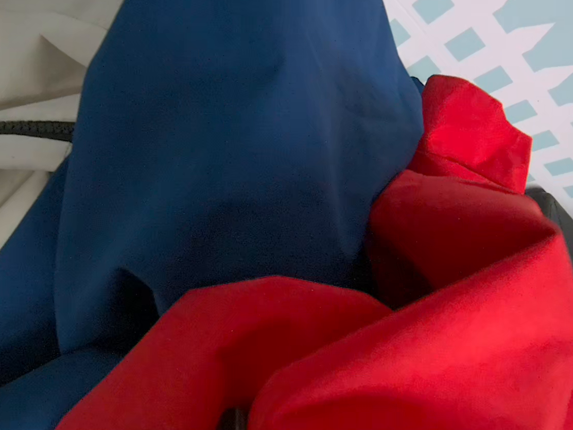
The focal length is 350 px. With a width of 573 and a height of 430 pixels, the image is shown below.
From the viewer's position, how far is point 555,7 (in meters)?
0.369

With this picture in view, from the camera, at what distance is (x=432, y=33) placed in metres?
0.420

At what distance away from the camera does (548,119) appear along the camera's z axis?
18.56 inches

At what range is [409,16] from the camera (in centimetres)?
41.1

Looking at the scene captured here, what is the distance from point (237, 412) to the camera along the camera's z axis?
85 millimetres

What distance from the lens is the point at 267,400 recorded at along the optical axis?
76 mm

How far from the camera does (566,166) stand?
52.5 cm

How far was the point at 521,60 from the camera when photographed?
0.420m

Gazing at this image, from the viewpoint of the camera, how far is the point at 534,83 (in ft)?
1.441
